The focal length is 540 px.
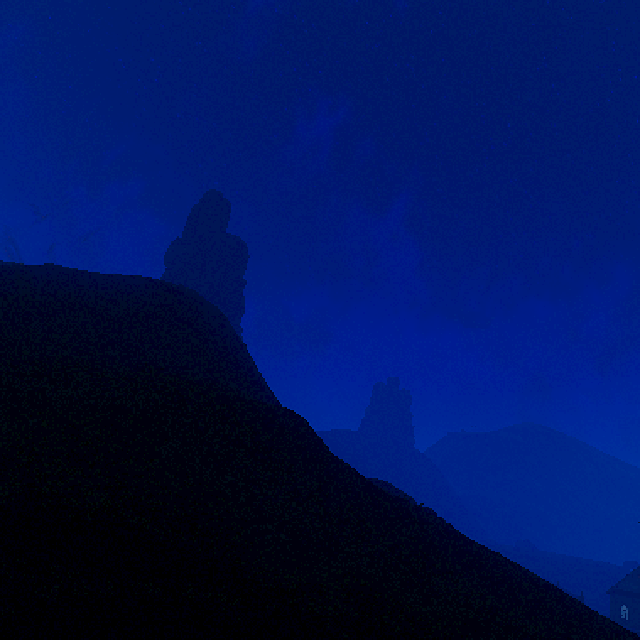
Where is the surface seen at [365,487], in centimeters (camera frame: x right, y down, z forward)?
(255, 923, 2925)

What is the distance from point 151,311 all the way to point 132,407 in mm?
18528

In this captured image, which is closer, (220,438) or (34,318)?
(220,438)

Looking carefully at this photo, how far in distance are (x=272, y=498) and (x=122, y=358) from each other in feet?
46.2

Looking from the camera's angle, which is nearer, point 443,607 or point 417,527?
point 443,607

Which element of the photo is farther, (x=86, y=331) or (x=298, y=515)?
(x=86, y=331)

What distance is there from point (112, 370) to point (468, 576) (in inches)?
792

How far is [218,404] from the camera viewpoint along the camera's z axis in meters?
26.6

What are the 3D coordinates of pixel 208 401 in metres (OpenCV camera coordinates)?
(-5.28, 3.94, 26.31)

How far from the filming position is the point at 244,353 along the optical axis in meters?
46.3

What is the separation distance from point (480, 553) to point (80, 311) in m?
28.5

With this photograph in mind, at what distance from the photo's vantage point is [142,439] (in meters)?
21.2

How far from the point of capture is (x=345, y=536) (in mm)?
24707

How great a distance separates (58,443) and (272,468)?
9794 millimetres

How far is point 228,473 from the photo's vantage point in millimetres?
23093

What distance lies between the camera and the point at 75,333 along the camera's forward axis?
110 ft

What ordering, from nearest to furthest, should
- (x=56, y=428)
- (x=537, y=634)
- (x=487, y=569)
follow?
1. (x=56, y=428)
2. (x=537, y=634)
3. (x=487, y=569)

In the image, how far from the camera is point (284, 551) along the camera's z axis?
22.8 meters

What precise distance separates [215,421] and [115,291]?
834 inches

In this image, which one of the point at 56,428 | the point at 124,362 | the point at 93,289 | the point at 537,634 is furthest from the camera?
the point at 93,289

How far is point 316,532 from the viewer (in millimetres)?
24607

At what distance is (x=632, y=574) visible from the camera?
74.0m

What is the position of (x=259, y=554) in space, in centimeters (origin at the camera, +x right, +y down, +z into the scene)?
(-221, 872, 1989)
